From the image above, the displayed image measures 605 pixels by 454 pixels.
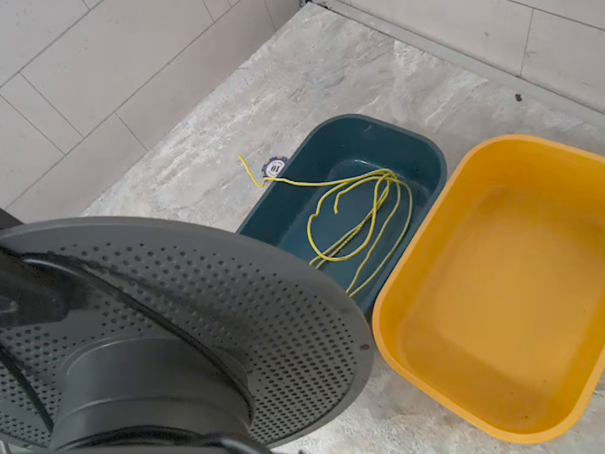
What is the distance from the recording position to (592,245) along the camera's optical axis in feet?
1.324

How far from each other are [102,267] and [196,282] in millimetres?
30

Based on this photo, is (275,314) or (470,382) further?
(470,382)

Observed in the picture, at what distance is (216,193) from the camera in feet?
1.901

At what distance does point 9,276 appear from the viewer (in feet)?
0.415

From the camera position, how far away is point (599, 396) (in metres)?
0.350

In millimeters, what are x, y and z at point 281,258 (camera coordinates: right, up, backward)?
(-7, -11, -141)

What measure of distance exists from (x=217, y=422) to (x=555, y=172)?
392 millimetres

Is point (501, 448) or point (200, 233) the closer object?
point (200, 233)

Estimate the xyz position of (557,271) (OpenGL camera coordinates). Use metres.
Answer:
(0.236, -0.041, -0.402)

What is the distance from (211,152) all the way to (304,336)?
494 millimetres

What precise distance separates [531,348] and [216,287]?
33.8cm

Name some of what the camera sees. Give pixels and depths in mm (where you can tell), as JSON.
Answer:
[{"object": "cable", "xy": [240, 445]}, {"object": "dark blue bin", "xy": [365, 123], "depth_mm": 483}]

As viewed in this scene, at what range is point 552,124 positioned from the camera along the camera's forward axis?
48.3 cm

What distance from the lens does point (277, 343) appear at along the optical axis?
168 millimetres

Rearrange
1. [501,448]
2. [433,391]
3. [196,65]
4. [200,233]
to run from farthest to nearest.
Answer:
1. [196,65]
2. [501,448]
3. [433,391]
4. [200,233]

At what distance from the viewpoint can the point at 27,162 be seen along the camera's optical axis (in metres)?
0.625

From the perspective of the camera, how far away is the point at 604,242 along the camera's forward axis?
1.317ft
